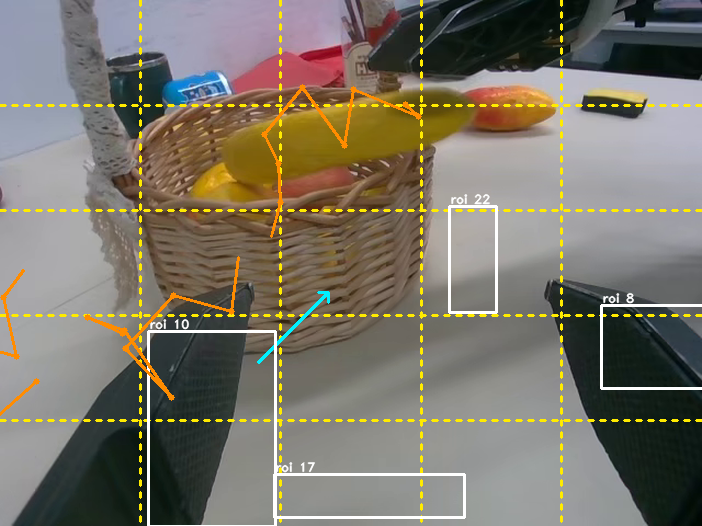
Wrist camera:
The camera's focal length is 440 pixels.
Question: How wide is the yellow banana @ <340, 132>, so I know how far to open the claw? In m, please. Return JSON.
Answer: {"answer_m": 0.031}

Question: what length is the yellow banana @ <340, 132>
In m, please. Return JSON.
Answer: {"answer_m": 0.133}

